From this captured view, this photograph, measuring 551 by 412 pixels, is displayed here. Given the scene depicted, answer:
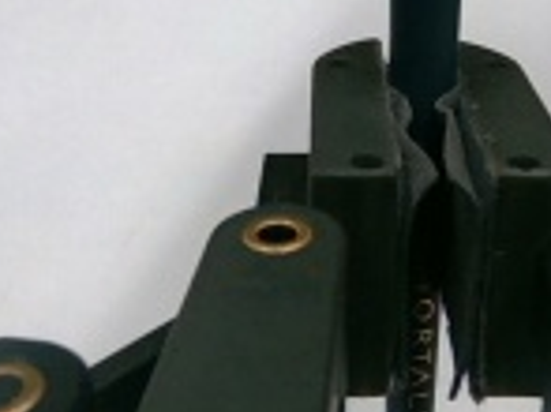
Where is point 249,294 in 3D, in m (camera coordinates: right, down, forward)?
(-0.002, 0.007, 0.070)

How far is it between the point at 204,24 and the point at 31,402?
1.131 feet

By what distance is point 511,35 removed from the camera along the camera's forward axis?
0.37 m

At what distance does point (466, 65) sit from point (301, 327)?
0.05m

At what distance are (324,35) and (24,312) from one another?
0.640 ft

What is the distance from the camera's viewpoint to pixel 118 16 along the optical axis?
1.317 feet

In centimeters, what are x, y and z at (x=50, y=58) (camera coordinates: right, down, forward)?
(-10.0, -6.7, 37.2)

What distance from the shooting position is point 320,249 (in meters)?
0.07

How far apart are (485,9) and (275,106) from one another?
135 mm

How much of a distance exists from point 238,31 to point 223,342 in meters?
0.33

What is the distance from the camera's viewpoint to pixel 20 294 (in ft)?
0.84

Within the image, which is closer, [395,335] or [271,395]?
[271,395]

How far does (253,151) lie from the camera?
308 mm

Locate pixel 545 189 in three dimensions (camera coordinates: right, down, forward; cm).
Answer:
(2.7, -0.2, 7.9)

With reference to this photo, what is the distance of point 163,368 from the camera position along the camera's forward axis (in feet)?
0.20

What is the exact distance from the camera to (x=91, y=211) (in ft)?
0.93

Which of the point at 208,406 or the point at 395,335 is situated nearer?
the point at 208,406

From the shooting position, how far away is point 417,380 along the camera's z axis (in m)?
0.10

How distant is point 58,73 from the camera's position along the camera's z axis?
359 millimetres

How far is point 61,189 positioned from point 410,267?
21.7cm

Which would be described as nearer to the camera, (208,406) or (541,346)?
(208,406)
